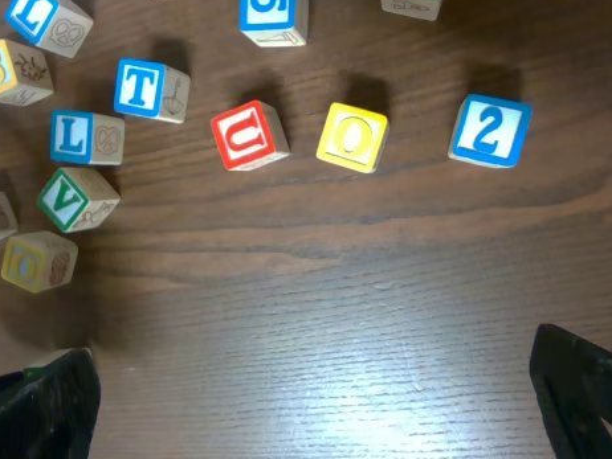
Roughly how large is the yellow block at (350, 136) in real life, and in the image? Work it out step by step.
Real size ≈ 3.0 cm
Endpoints: (325, 129), (382, 147)
Apparent size = √((382 − 325)² + (147 − 129)²) = 60 px
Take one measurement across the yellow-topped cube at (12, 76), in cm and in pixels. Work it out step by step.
Real size ≈ 4.1 cm
Endpoints: (1, 40), (22, 105)
Apparent size = √((22 − 1)² + (105 − 40)²) = 68 px
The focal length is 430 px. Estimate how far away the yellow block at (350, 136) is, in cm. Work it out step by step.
Distance from the camera = focal length × real size ÷ apparent size = 430 × 3.0 ÷ 60 = 21.5 cm
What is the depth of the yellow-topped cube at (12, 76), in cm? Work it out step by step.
Distance from the camera = focal length × real size ÷ apparent size = 430 × 4.1 ÷ 68 = 25.9 cm
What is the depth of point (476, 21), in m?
0.226
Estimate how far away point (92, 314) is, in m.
0.301
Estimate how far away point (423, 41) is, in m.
0.233
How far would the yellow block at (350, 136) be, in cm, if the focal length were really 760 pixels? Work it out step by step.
Distance from the camera = focal length × real size ÷ apparent size = 760 × 3.0 ÷ 60 = 38.0 cm
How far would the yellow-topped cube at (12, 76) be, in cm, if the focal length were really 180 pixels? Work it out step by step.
Distance from the camera = focal length × real size ÷ apparent size = 180 × 4.1 ÷ 68 = 10.9 cm
